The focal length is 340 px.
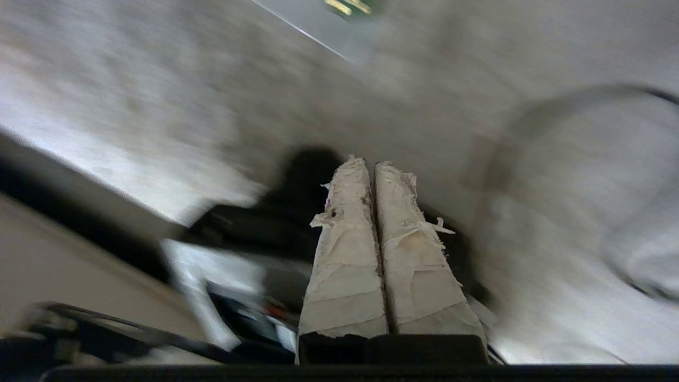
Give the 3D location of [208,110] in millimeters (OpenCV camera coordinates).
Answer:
(-242, -153, 628)

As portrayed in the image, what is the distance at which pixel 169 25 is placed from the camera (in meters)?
0.548

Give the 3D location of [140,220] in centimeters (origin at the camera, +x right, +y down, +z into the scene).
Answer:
(-60.6, 8.3, 103.0)

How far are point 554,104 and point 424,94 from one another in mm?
152

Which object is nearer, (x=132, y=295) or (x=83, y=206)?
(x=132, y=295)

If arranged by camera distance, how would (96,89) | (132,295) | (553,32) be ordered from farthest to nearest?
(132,295) → (96,89) → (553,32)

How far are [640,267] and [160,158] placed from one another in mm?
913

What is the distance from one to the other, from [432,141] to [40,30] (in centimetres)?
80.9

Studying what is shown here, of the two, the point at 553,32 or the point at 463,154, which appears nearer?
the point at 553,32

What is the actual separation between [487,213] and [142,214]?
94.1 centimetres

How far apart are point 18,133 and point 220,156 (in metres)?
0.793

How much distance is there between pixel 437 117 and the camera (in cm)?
46.0

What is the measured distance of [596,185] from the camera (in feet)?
1.399

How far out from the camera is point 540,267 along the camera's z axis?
53.8 cm

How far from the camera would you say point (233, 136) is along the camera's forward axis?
64.3cm

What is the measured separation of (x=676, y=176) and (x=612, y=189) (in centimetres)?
5.8

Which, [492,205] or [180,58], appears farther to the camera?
[180,58]

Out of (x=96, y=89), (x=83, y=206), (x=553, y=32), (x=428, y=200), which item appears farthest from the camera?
(x=83, y=206)

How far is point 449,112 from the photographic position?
449mm

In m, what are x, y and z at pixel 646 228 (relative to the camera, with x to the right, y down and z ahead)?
(0.398, 0.046, 0.434)

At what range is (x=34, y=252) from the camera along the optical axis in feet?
3.159

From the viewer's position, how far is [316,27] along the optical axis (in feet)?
1.482

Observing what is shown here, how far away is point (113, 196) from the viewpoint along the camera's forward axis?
100.4cm
